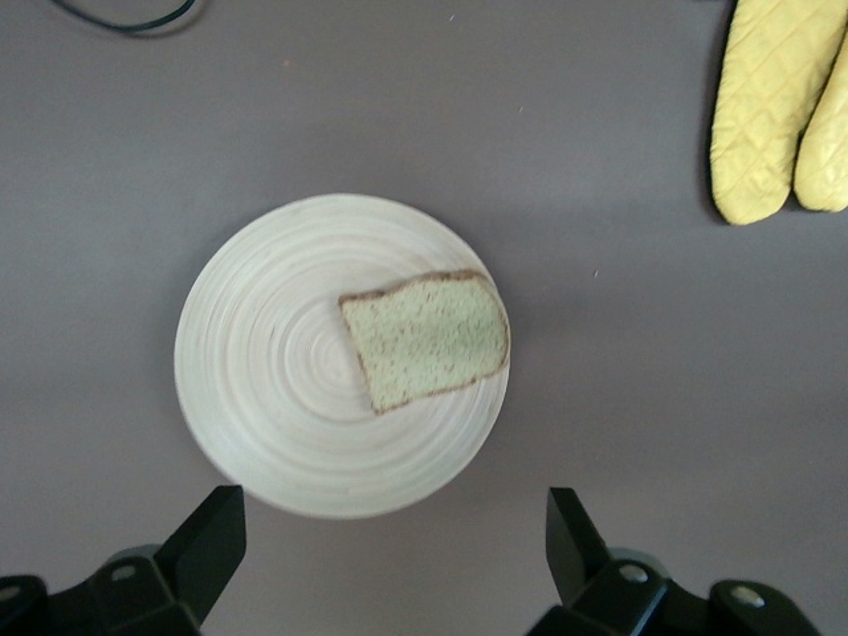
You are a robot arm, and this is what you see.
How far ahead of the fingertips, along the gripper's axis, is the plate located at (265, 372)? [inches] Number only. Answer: 12.2
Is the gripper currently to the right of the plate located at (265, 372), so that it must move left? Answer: yes
